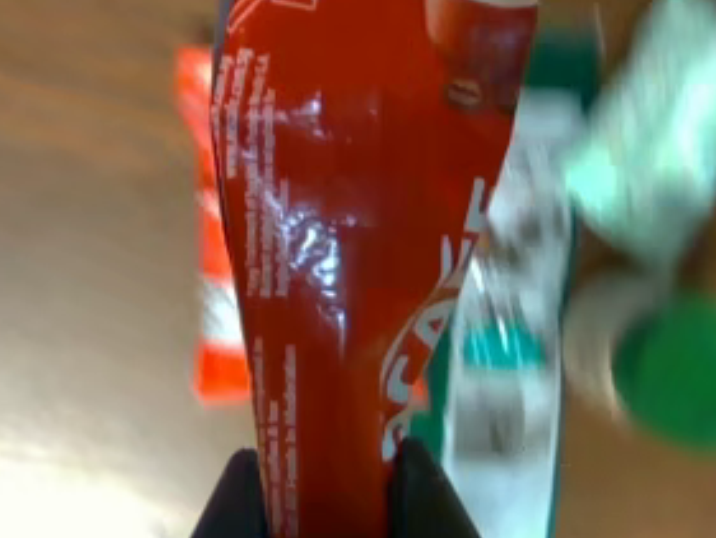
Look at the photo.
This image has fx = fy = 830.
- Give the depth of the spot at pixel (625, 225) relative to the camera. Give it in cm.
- about 41.7 centimetres
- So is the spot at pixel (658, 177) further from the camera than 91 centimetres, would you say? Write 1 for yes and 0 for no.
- 0
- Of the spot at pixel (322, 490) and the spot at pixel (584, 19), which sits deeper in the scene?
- the spot at pixel (584, 19)
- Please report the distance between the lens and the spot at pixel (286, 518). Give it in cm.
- about 7.1 centimetres
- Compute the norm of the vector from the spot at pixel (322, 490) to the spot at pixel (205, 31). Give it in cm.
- about 35.4 centimetres
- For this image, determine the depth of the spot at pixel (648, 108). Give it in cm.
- about 40.2 centimetres
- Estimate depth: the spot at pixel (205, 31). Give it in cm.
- about 39.1 centimetres
